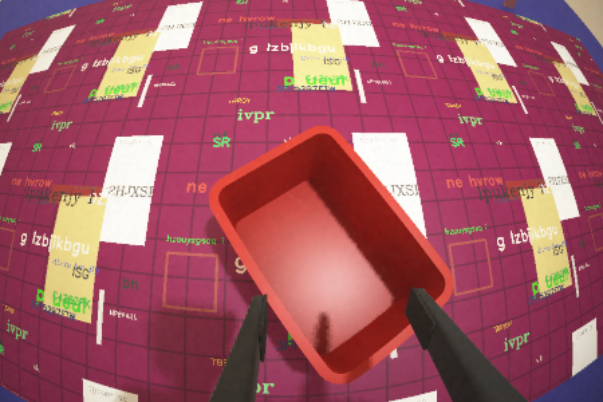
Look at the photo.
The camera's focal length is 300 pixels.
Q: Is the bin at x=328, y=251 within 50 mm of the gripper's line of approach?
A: yes
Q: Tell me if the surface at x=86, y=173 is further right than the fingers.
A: no
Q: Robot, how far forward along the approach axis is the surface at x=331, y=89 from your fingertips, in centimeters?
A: Estimated 20.8 cm.
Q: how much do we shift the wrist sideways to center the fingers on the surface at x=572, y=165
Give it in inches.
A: Should be 13.3 in right.
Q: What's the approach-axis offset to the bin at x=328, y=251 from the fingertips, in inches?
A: Estimated 4.2 in.
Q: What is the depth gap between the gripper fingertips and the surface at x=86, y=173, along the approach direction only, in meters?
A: 0.144 m more.
